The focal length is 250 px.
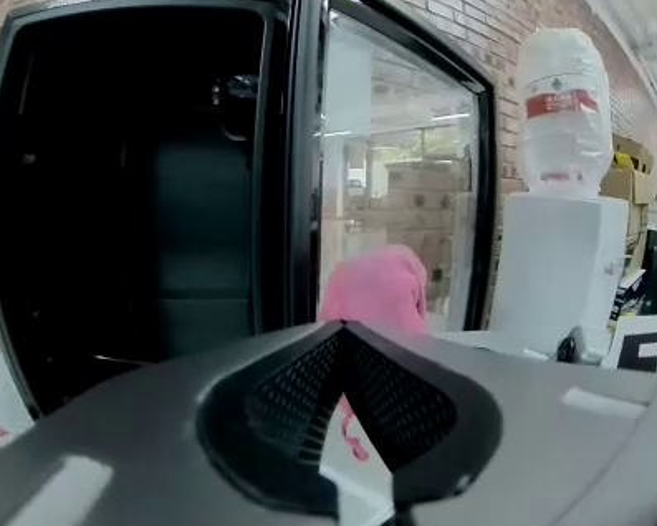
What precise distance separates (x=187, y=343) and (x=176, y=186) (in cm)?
36.2

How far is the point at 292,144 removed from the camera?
0.15 meters

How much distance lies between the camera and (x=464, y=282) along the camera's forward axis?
15.84 inches

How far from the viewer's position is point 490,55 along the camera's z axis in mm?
600

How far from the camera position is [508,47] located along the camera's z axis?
606 millimetres

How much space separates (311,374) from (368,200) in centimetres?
18.9

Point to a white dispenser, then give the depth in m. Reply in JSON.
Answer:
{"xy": [568, 265], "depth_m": 0.461}

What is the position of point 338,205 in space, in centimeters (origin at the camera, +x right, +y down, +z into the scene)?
(0.9, -5.2, 22.5)

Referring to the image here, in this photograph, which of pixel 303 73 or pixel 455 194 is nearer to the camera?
pixel 303 73

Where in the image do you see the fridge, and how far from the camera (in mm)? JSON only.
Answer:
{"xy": [131, 199], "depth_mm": 437}

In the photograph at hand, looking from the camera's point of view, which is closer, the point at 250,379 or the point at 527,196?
the point at 250,379

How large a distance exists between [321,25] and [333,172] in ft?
0.41

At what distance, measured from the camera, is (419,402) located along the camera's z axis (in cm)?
7.4

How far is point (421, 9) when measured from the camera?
1.611 feet

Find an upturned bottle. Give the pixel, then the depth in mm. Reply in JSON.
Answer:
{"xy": [563, 106], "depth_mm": 380}

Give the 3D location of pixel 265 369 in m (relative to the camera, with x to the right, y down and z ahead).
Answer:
(-0.020, 0.034, 0.079)

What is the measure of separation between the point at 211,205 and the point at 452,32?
915 mm

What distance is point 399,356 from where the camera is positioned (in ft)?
0.28

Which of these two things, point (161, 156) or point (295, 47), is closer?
point (295, 47)

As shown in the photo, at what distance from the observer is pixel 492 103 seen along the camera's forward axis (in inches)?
11.91
